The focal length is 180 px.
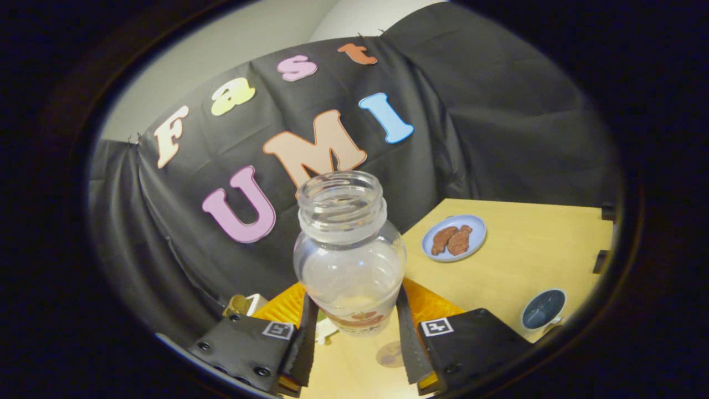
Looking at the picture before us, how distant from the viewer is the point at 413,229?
594 mm

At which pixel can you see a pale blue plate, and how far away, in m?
[473,225], 0.431 m

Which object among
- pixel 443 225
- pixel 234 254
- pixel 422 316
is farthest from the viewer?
pixel 234 254

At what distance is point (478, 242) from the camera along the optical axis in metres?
0.36

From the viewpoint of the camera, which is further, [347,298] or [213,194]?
[213,194]

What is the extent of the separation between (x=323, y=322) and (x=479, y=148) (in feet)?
3.81

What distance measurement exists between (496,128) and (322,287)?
112.4cm

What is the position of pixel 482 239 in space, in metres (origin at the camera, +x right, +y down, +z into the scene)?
(0.291, 0.091, 0.356)

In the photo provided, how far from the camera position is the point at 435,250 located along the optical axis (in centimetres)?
41.6

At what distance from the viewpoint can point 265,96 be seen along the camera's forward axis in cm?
56.9

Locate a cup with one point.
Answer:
(544, 308)

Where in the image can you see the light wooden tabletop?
[526, 260]

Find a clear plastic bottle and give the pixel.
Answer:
(350,255)

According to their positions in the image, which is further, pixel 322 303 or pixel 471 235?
pixel 471 235

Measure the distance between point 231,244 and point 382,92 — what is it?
1035 mm

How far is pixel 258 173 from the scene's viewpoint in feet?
1.93

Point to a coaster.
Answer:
[390,354]

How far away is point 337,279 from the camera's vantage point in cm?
8.2

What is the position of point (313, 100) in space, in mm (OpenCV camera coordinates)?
(-197, -522, 633)

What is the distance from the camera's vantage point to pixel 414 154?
0.75 meters

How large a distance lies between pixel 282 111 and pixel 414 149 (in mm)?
601

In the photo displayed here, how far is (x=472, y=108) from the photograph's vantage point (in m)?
0.74
